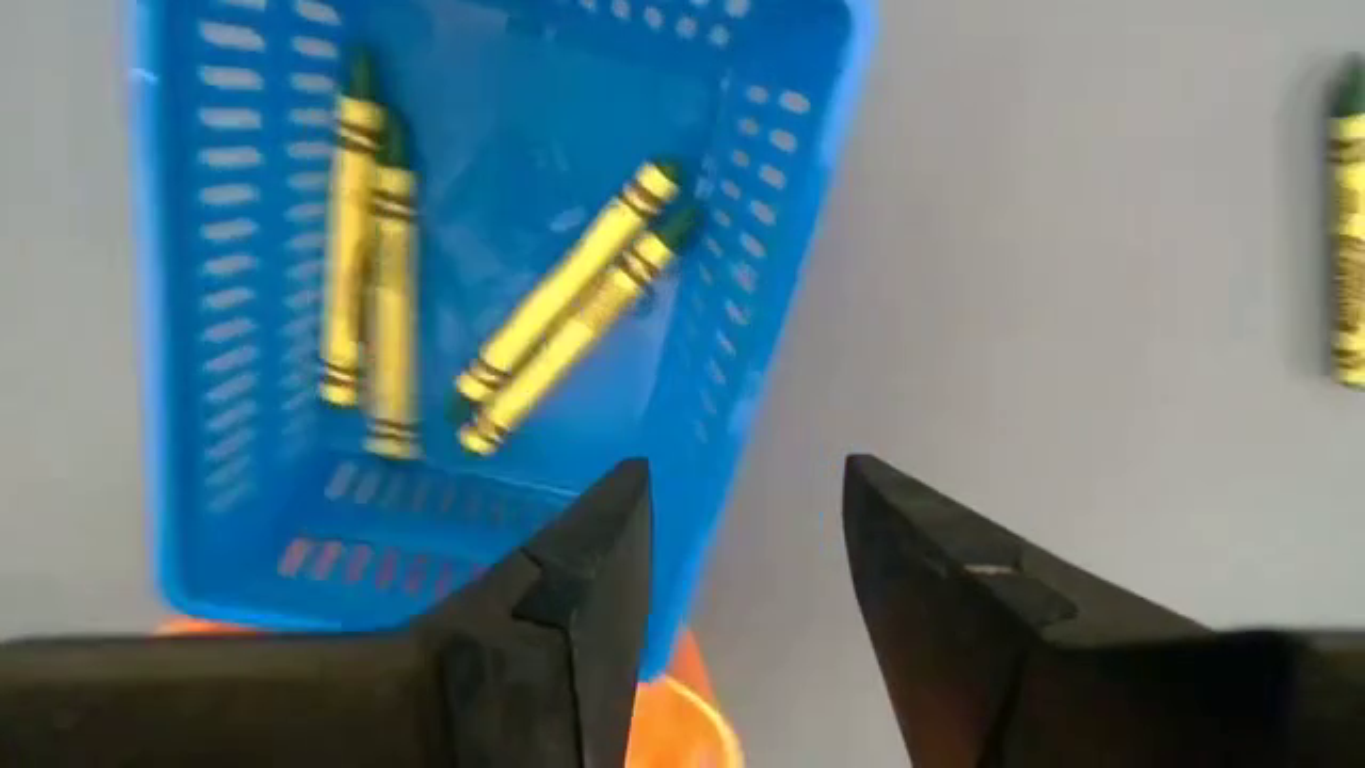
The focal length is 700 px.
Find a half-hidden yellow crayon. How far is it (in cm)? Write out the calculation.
Position in the image: (357, 105)
Edge pixels: (335, 403), (365, 52)
Size in the image = sqrt((365 - 335)^2 + (403 - 52)^2) = 352 px
Real size ≈ 8.6 cm
Depth = focal length * real size / size in the image = 700 * 8.6 / 352 = 17.1 cm
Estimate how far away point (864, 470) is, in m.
0.099
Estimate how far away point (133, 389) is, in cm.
18.8
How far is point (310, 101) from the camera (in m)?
0.148
